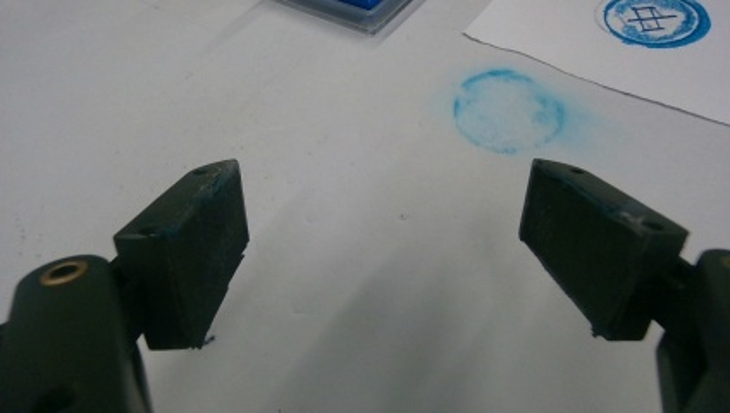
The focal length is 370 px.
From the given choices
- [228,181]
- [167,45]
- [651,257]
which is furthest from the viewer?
[167,45]

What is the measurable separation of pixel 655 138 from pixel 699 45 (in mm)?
61

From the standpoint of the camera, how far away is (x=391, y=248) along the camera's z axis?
0.135 meters

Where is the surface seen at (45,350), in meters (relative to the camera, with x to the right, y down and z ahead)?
(-0.044, 0.020, 0.052)

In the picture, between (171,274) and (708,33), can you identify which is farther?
(708,33)

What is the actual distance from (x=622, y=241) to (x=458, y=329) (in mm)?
61

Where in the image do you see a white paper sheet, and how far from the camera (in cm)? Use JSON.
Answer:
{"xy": [594, 54], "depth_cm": 17.0}

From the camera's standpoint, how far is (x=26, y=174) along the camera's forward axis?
184mm

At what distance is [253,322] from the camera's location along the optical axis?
0.419 feet

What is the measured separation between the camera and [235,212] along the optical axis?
9.6 centimetres

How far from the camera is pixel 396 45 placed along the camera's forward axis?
0.194 m

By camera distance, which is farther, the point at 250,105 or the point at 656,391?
the point at 250,105

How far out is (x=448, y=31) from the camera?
7.63 inches

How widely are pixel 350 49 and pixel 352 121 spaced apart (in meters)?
0.053

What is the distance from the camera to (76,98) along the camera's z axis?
0.694 ft

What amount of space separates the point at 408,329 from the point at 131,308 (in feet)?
0.262

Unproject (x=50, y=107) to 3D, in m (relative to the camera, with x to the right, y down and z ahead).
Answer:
(-0.178, -0.056, 0.210)

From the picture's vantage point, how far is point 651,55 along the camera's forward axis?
0.164 m
